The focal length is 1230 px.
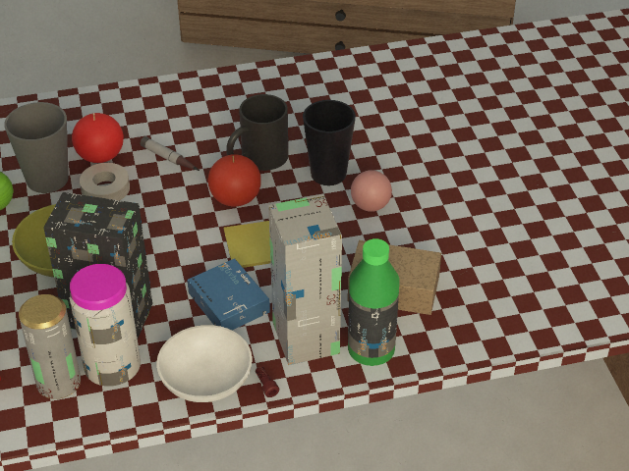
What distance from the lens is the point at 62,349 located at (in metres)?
1.411

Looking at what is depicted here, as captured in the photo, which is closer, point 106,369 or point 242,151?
point 106,369

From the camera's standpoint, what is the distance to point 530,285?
63.01 inches

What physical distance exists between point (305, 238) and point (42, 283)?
1.382ft

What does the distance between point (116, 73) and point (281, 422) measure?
1.235m

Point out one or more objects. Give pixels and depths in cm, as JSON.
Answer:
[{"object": "bottle", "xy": [372, 306], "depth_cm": 142.9}, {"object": "bolt", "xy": [267, 383], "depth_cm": 146.0}]

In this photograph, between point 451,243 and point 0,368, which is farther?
point 451,243

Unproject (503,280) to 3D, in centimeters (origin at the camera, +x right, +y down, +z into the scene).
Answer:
(24.7, 5.8, 160.7)

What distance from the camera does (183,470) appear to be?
2.335 metres

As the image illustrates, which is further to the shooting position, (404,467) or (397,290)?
(404,467)

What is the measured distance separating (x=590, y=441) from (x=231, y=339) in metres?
1.120

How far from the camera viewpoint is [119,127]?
175.8 centimetres

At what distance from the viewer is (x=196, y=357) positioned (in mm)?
1507

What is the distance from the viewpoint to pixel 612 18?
2040 millimetres

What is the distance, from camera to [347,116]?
1709mm

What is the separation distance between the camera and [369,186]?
5.455 ft

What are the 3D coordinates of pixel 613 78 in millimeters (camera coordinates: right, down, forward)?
(468, -247, 1921)

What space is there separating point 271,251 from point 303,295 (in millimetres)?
69
